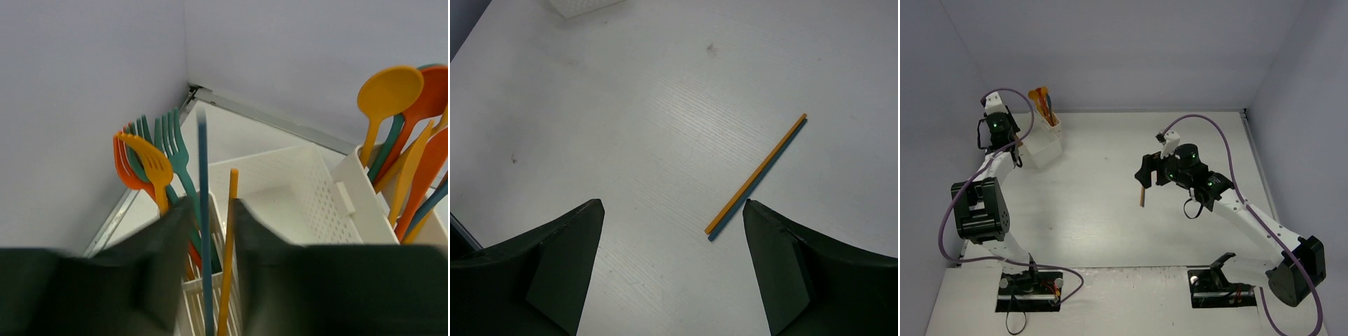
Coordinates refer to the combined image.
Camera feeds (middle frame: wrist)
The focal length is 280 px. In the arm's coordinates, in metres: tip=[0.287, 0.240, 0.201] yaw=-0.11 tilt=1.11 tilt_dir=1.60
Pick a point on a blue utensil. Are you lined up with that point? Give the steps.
Blue utensil: pixel (761, 176)
Spot straight below the gripper: (718, 221)
Gap right in the picture ≈ 0.054 m
Gap up in the picture ≈ 0.051 m
Picture right, in the arm's axes = (cos(yaw), sin(yaw)) = (cos(-0.11), sin(-0.11)) = (0.994, -0.110)
Picture up, in the arm's axes = (-sin(yaw), cos(yaw)) = (0.110, 0.994)
Move = gap right × picture right + gap up × picture up = 0.054 × (0.994, -0.110) + 0.051 × (0.110, 0.994) = (0.059, 0.045) m
Goal = tip + move = (0.287, 0.240) + (0.059, 0.045) = (0.346, 0.285) m
Distance to move = √(0.059² + 0.045²) = 0.074 m
Lined up (within 0.02 m)? 0.074 ≥ 0.02, so no
